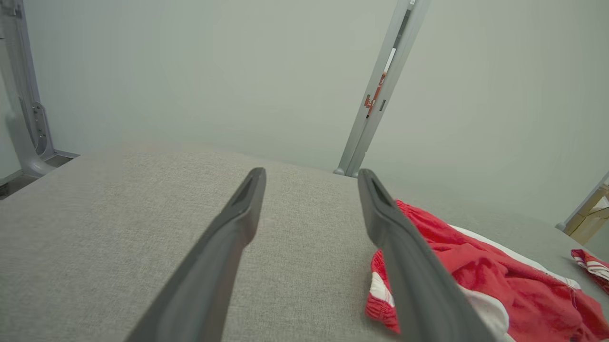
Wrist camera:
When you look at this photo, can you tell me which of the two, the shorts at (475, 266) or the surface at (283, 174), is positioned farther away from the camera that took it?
It's the surface at (283, 174).
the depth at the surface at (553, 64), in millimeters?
Looks like 646 mm.
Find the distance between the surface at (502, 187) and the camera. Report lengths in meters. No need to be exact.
Maybe 0.84 m.
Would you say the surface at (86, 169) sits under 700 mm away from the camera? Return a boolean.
true
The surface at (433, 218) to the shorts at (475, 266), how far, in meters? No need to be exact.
It's about 0.09 m.
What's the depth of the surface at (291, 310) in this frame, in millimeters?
Depth: 209 mm.
